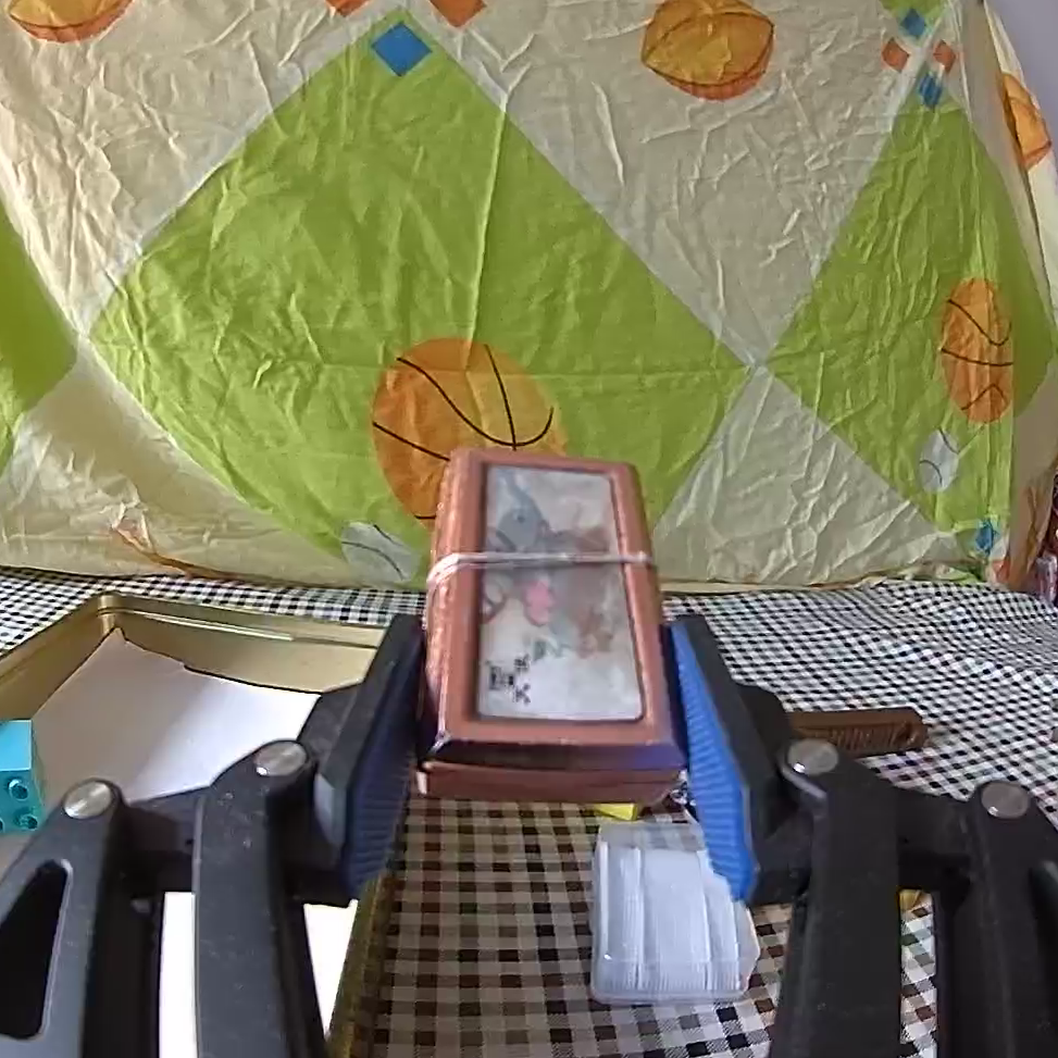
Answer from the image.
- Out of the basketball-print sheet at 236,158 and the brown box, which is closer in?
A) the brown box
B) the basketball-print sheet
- A) the brown box
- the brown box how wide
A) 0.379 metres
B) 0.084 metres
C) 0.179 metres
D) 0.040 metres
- D) 0.040 metres
